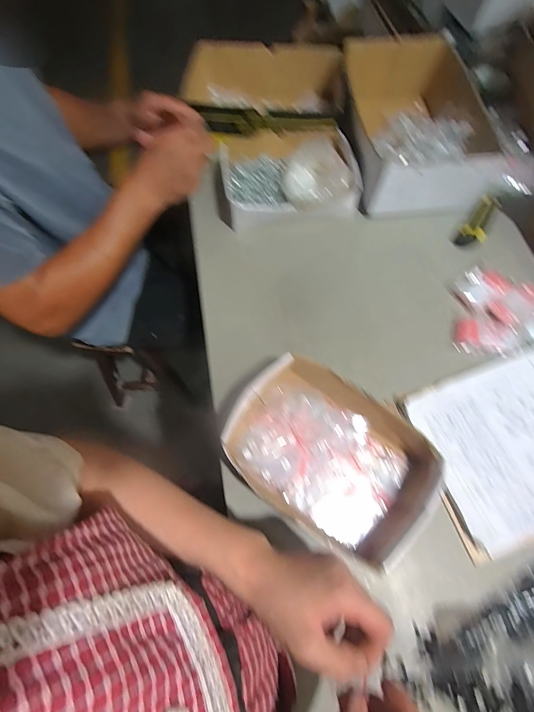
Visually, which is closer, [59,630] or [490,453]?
[59,630]

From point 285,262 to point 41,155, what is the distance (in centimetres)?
42.6

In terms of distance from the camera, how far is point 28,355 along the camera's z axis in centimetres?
180.2

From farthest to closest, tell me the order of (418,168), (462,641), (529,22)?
(529,22)
(418,168)
(462,641)

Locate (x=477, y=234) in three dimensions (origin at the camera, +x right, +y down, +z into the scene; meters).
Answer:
(0.376, -0.217, 0.598)

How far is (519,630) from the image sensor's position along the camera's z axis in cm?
37.2

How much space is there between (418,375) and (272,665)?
415mm

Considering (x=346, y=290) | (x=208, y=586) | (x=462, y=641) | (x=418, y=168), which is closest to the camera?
(x=208, y=586)

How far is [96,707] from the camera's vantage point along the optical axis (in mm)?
159

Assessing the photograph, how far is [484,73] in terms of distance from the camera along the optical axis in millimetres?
712

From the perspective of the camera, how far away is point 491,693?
37.3cm

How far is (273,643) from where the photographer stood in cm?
32.2

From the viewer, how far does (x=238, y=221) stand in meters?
0.581

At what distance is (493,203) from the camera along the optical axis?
2.081 ft

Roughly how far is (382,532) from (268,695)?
0.641 ft

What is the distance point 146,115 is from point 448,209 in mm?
552

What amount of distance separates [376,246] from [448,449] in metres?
0.369

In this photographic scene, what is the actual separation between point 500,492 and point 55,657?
50.1 cm

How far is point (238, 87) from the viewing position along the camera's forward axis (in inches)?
27.93

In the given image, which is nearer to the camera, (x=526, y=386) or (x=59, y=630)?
(x=59, y=630)

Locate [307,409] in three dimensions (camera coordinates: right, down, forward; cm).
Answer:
(5.8, 7.6, 48.1)

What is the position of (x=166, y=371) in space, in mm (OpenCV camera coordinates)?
(-378, 60, 1268)

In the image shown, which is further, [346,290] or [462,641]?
[346,290]
